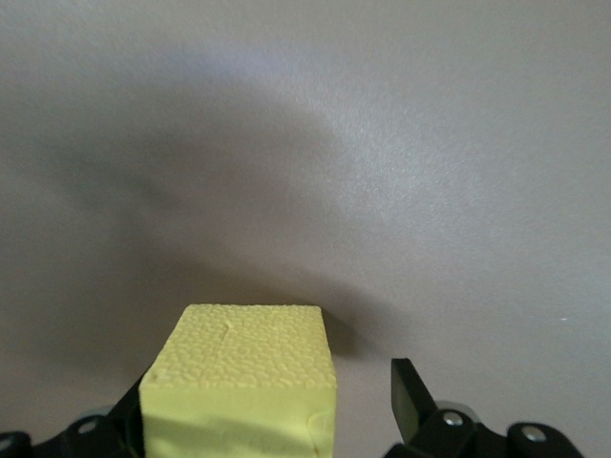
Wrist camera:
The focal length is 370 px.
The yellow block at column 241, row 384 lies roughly 0.060 metres from the fingertips.
